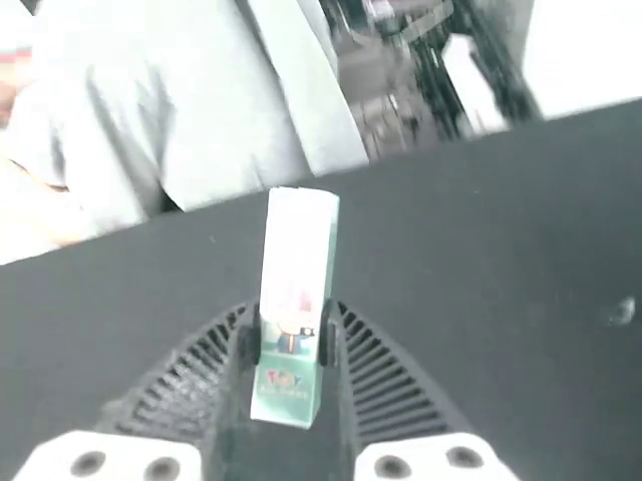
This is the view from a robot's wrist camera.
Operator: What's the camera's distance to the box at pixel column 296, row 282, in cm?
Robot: Depth: 13.3 centimetres.
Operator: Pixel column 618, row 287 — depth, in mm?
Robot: The depth is 325 millimetres.
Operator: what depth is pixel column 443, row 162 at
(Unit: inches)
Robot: Maybe 16.1 inches.
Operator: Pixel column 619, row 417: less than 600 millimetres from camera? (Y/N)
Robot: Y
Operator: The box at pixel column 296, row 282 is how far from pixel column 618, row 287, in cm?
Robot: Straight line: 29.0 centimetres.
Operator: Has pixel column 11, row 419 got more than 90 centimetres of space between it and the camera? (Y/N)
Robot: N
